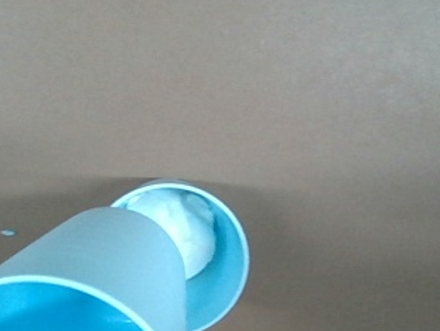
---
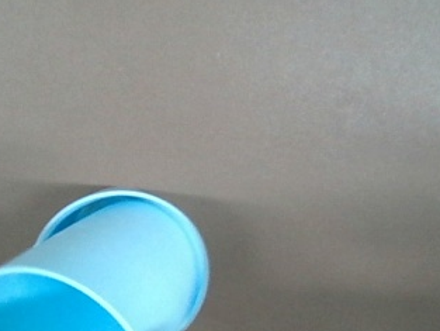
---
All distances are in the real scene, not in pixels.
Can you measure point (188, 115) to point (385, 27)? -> Around 12 cm
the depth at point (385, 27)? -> Around 32 cm
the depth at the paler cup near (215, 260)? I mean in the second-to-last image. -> Around 33 cm
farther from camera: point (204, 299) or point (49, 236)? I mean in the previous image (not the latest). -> Point (204, 299)
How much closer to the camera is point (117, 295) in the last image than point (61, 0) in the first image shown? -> 13 cm
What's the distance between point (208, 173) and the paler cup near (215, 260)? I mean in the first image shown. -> Around 5 cm
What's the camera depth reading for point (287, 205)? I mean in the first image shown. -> Around 34 cm
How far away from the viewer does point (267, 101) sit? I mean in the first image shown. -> Around 33 cm
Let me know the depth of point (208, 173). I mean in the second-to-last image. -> Around 33 cm
